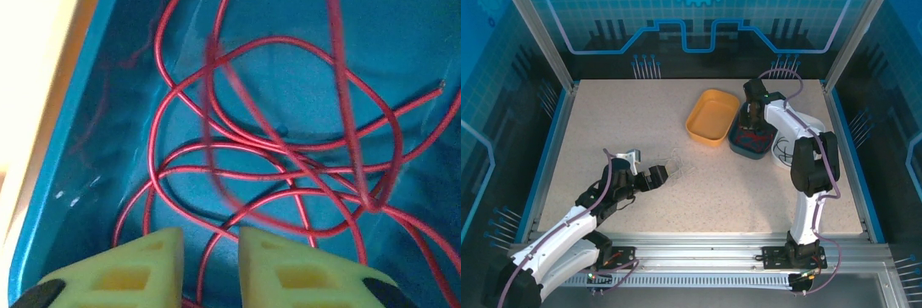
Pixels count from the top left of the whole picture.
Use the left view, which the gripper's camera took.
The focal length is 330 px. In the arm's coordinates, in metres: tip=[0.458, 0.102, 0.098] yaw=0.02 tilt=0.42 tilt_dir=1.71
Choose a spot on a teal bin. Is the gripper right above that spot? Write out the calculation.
Teal bin: at (79, 135)
Going straight down, the gripper lands at: (218, 181)
Offset right in the image ≈ -0.047 m
Offset up in the image ≈ 0.029 m
Image right, in the arm's axes = (cos(yaw), sin(yaw)) = (cos(0.02), sin(0.02)) = (1.000, 0.020)
Image up, in the arm's axes = (-sin(yaw), cos(yaw)) = (-0.020, 1.000)
Move = offset right · image right + offset up · image up = -0.047 · (1.000, 0.020) + 0.029 · (-0.020, 1.000) = (-0.048, 0.028) m
New position = tip + move = (0.458, 0.102) + (-0.048, 0.028) = (0.410, 0.130) m
Length of the move = √((-0.048)² + 0.028²) = 0.056 m
Lined up (within 0.02 m)? 0.056 ≥ 0.02, so no
